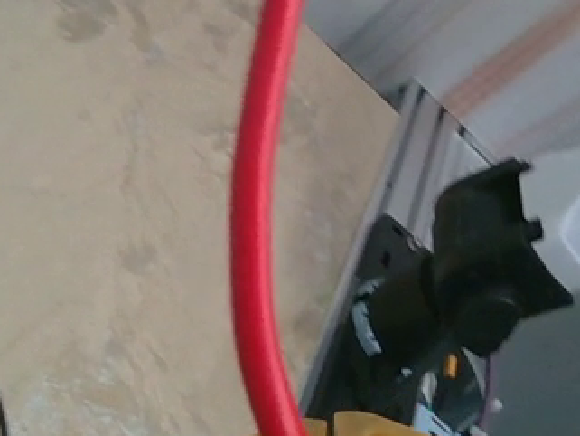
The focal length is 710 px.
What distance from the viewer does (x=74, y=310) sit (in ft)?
1.171

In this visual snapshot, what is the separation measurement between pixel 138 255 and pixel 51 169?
0.218 ft

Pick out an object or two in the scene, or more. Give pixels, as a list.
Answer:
- red cable (264, 174)

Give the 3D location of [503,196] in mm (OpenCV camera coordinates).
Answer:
(118, -12, 386)

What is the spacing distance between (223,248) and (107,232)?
77 millimetres

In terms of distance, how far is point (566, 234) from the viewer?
35.1 cm

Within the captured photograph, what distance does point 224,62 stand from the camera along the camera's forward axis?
0.530 m

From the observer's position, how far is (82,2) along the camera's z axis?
466mm

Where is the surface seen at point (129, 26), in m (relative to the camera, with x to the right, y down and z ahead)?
(-0.110, -0.132, 0.483)

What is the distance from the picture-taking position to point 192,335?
1.291 ft

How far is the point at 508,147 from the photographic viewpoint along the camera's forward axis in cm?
72.5

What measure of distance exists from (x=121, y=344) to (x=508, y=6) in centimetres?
47.2

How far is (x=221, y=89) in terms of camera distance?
512 millimetres

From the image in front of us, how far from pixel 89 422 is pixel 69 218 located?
10.8cm

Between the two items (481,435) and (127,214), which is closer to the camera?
(127,214)

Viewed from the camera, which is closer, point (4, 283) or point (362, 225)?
point (4, 283)

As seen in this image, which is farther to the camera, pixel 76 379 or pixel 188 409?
pixel 188 409

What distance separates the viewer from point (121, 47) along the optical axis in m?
0.468
